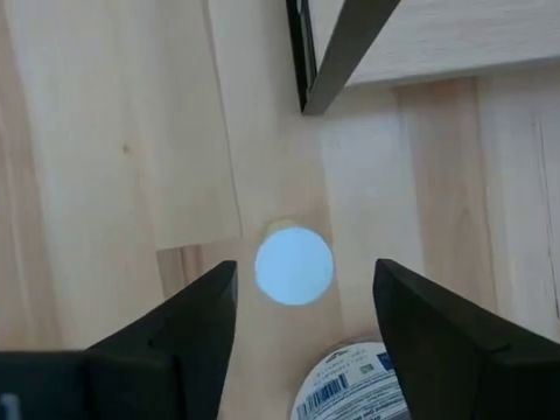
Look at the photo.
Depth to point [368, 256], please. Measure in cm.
18.9 cm
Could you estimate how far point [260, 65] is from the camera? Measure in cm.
18.1 cm
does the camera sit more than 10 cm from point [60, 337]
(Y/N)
Y
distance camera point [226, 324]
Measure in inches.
3.5 in
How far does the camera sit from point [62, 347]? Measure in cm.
19.2 cm
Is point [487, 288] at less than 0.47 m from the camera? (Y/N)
Y
